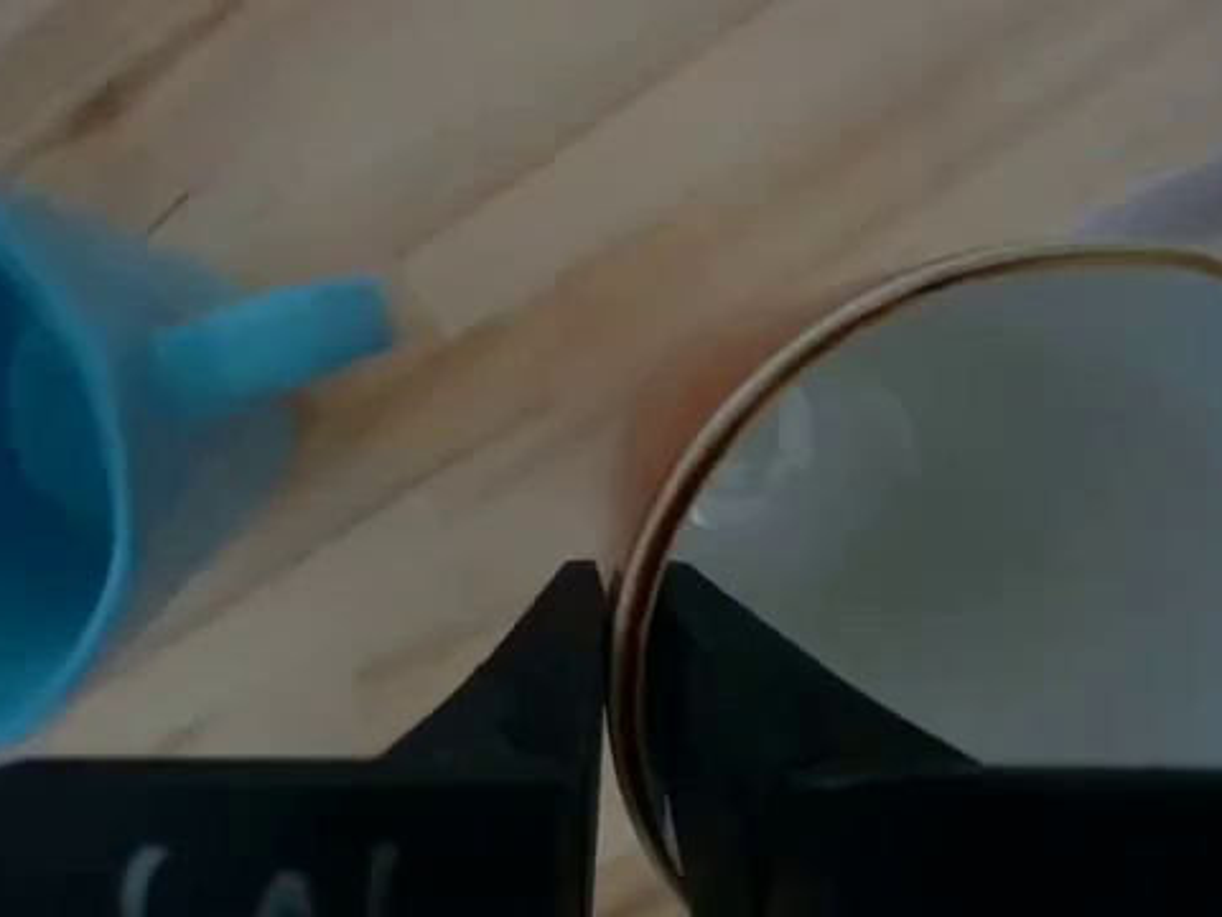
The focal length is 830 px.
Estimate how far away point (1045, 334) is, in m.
0.122
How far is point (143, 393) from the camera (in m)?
0.108
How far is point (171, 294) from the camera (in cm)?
13.2
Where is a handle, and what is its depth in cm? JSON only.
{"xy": [235, 357], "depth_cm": 11.6}
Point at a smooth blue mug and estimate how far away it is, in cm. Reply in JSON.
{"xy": [14, 419], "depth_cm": 19.1}
